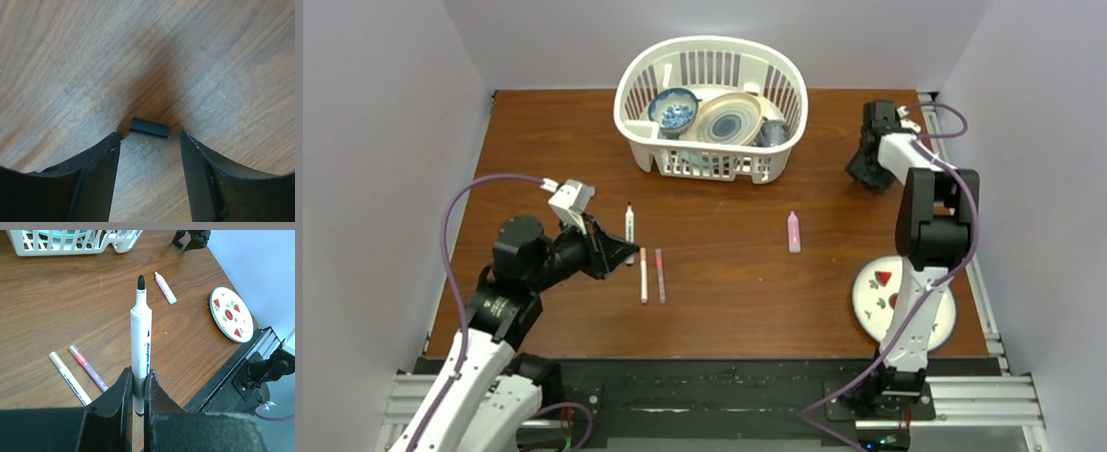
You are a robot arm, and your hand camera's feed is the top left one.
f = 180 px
<question>Work out how far the black cap at x=149, y=128 is from the camera's viewpoint. (Unit: centimetres) Write numbers in words.</question>
<answer>fifteen centimetres</answer>
